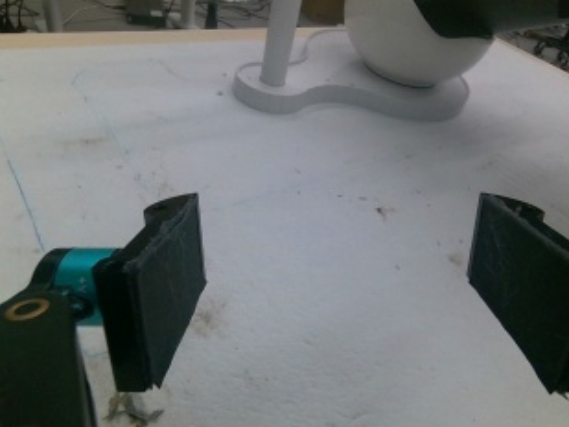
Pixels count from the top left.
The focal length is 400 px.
(1) What's the depth of the point at (x=46, y=295) in this frame? (in cm) A rough figure will do.
Solution: 7 cm.
(2) What's the depth of the point at (x=442, y=80) in this frame? (in cm) A rough figure will do.
Solution: 35 cm.
(3) What's the depth of the point at (x=459, y=376) in this frame? (in cm) A rough figure will do.
Solution: 17 cm.
